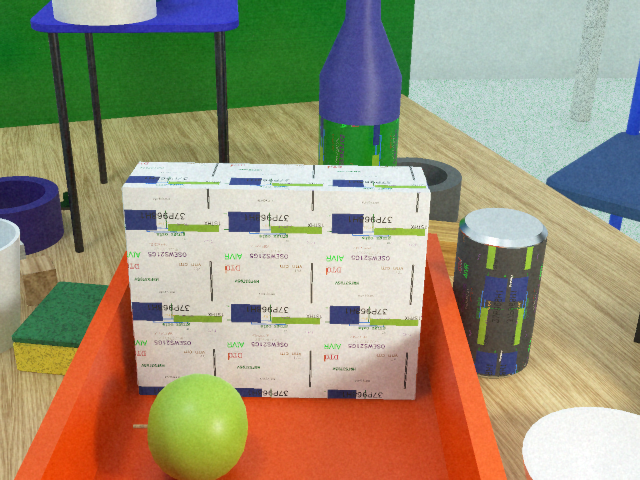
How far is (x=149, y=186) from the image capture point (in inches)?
21.56

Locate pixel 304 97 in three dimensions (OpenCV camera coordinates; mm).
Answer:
(-25, -230, 1321)

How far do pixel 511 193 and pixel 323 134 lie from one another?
1.077ft

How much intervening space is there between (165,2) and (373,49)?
233 mm

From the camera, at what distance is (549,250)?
2.800ft

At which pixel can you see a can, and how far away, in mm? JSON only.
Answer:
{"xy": [499, 286], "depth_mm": 605}

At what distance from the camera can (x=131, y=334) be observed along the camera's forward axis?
63.4 centimetres

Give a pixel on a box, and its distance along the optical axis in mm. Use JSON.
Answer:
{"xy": [278, 276], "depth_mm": 571}

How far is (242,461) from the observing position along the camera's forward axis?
550 millimetres

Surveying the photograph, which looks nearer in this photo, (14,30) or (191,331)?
(191,331)

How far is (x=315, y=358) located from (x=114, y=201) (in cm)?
44.3

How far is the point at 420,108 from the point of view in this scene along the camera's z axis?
130.5 centimetres

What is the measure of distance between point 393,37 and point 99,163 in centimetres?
56.8

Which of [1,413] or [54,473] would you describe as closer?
[54,473]

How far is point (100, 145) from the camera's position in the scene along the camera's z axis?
975 millimetres

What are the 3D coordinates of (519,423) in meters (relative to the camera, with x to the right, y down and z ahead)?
(0.145, 0.134, 0.597)

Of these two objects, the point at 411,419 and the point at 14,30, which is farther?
the point at 14,30

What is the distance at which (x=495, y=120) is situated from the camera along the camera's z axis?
339.5 cm

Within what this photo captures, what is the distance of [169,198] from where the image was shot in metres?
0.55
